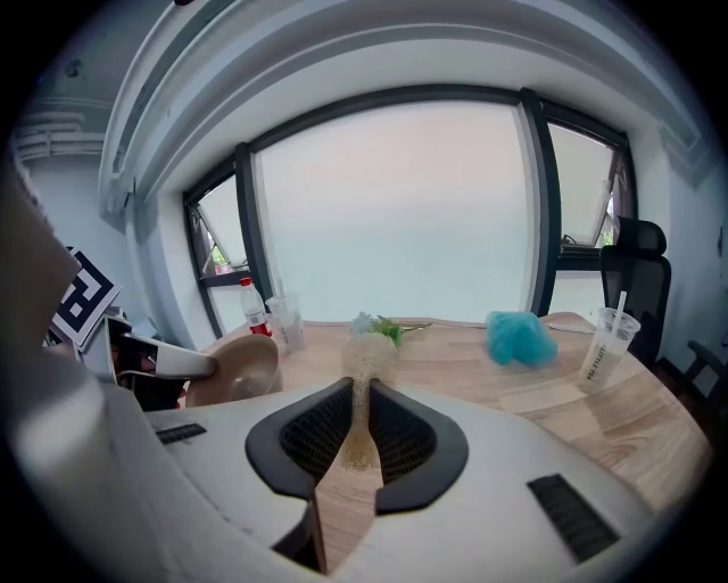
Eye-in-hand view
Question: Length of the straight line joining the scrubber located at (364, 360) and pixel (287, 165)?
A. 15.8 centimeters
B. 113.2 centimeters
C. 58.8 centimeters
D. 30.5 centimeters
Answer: B

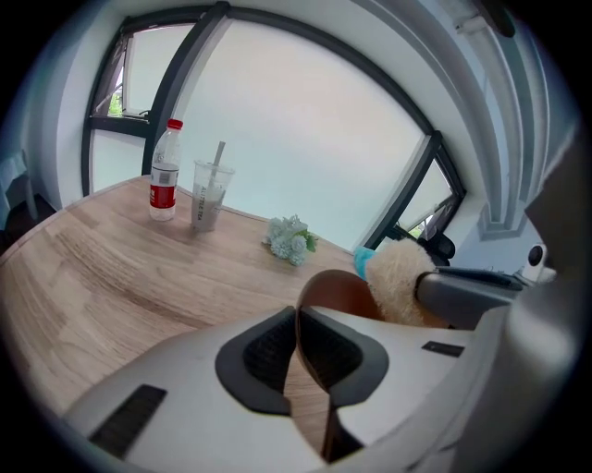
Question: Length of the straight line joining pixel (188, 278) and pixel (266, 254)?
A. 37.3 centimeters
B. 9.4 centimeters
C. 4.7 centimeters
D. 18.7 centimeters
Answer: D

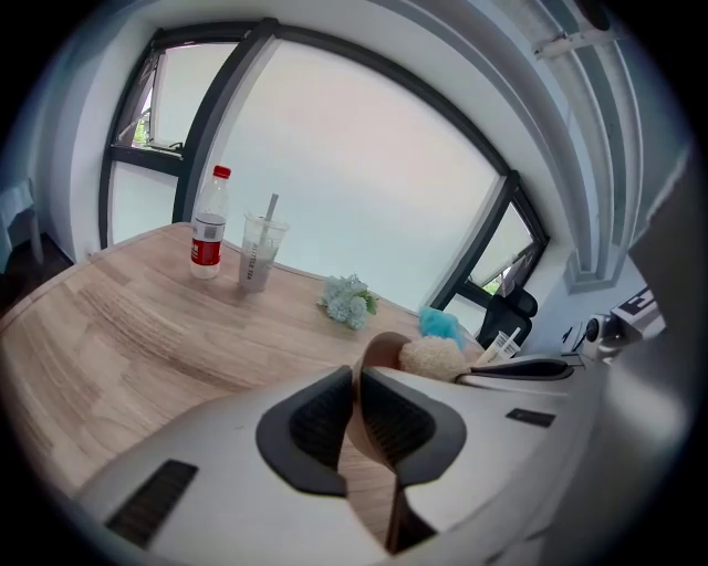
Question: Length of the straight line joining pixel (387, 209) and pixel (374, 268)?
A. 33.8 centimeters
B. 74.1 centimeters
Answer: A

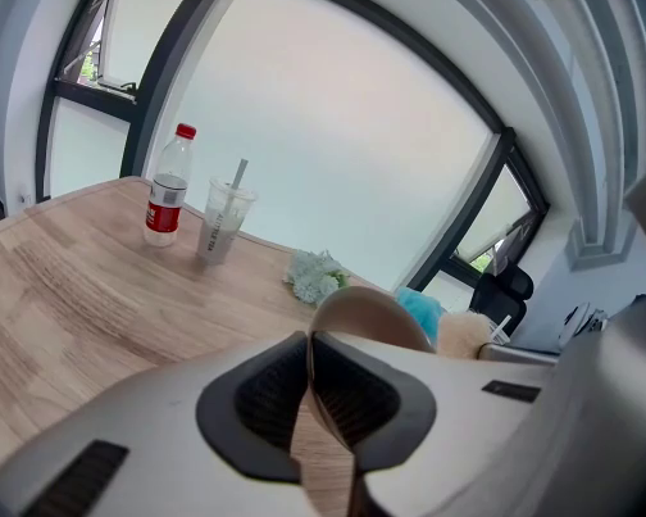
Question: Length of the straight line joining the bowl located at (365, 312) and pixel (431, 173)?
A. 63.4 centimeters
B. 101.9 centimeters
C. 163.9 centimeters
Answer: B

